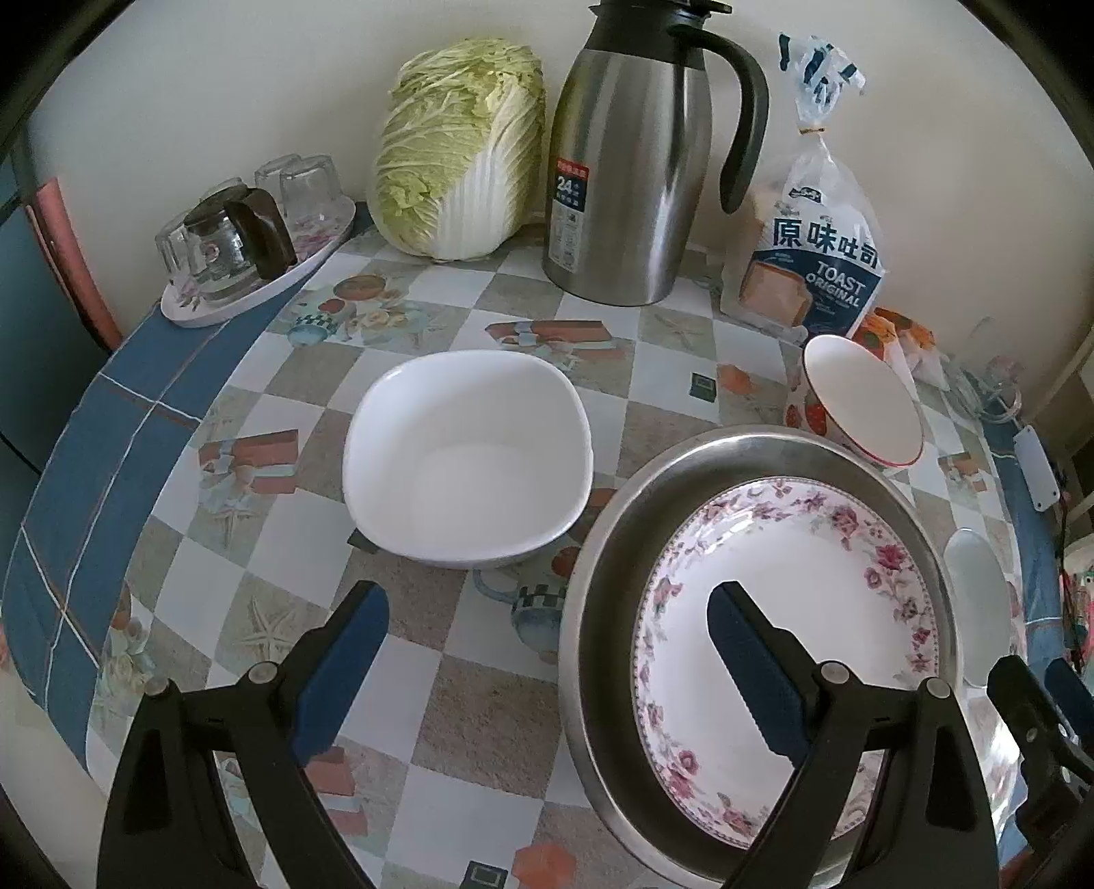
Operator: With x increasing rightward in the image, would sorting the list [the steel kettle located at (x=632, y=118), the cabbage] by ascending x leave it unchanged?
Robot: No
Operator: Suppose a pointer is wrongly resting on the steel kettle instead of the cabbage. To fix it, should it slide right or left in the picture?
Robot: Left
